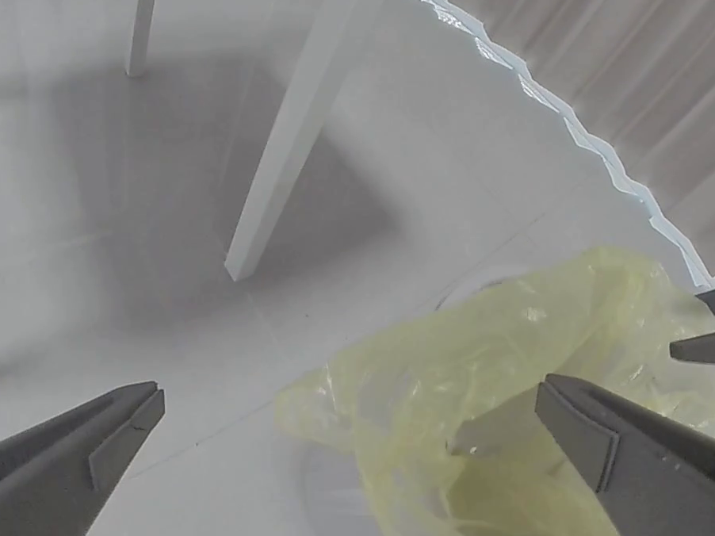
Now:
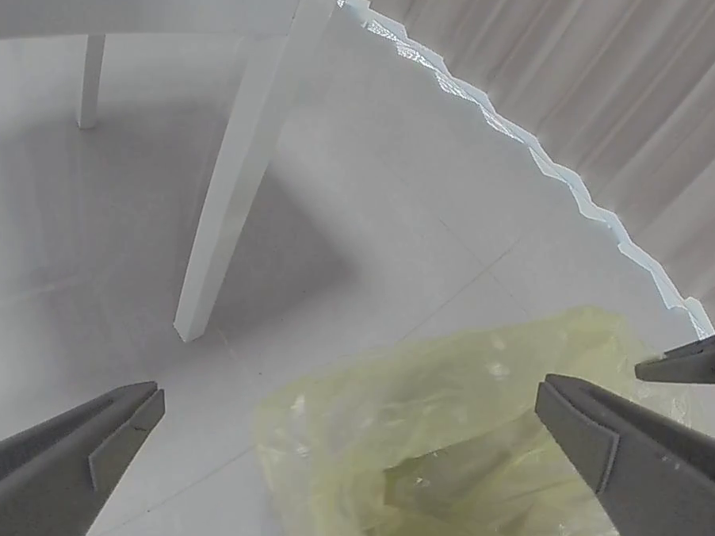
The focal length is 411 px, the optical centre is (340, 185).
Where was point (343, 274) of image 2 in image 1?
[387, 227]
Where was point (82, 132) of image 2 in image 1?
[129, 82]
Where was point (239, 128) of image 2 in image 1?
[313, 59]
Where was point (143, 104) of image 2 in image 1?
[189, 57]
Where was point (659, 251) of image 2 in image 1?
[689, 228]
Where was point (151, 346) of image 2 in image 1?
[199, 289]
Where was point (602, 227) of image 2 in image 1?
[635, 201]
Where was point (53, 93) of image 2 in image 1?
[99, 45]
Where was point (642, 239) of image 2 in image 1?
[673, 215]
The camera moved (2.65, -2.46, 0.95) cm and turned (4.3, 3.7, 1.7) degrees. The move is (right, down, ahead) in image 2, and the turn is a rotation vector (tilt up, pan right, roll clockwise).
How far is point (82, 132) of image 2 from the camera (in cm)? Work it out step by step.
Same point in image 1: (129, 82)
Lens distortion: too large to triangulate
Depth by eye ≈ 55.9 cm
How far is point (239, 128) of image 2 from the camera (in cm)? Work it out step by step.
Same point in image 1: (313, 59)
Lens distortion: small
Corrected for the turn = (313, 59) rotated by (-4.3, -3.7, -1.7) degrees = (284, 93)
Shift in x = 284 − 239 = 45 px
Pixels from centre = 284 − 340 = -56 px
Depth = (focal length × move right − pixels from centre × move ahead) / shift = (411 × 2.65 − (-56) × 0.95) / 45 = (1089.15 − (-53.2)) / 45 = 1142.35 / 45 = 25.4 cm
